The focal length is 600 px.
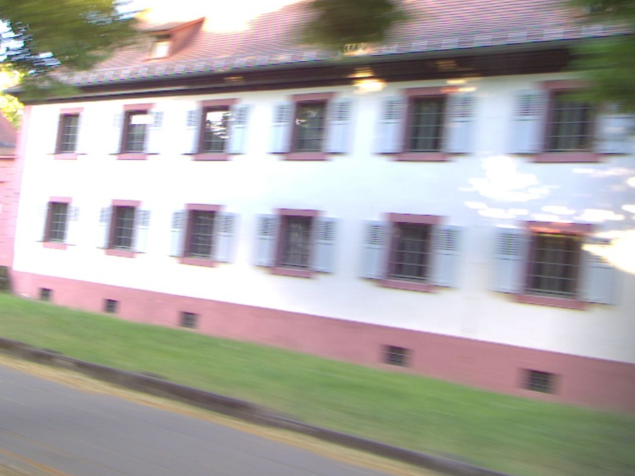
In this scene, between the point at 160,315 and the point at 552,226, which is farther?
the point at 160,315

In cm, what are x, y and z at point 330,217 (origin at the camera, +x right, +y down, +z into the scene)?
(29, -49, 1582)

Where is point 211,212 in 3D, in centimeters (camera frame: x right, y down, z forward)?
(-311, -70, 1739)

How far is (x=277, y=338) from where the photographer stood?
52.1ft

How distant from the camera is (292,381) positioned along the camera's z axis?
885cm

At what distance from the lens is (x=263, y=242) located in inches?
646

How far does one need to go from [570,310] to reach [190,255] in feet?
33.0

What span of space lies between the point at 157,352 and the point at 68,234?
444 inches

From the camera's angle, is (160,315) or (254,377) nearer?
(254,377)

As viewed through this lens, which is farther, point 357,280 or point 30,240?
point 30,240

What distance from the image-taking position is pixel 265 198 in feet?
54.5

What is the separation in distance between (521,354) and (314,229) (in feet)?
23.6

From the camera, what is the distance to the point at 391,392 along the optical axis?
29.7ft

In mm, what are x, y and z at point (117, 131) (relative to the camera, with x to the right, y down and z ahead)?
(-6475, -3315, 19198)

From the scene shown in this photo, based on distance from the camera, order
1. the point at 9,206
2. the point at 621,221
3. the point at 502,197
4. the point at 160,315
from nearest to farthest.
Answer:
the point at 621,221, the point at 502,197, the point at 160,315, the point at 9,206

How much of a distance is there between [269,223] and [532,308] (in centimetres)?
680

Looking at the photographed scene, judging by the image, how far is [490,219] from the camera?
1421cm

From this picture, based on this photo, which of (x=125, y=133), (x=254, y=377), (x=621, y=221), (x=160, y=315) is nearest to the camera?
(x=254, y=377)

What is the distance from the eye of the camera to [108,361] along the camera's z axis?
803 centimetres

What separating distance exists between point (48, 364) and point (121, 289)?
11.4m

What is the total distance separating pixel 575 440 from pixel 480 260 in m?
7.11

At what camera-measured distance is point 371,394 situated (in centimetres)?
875

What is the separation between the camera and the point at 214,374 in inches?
323
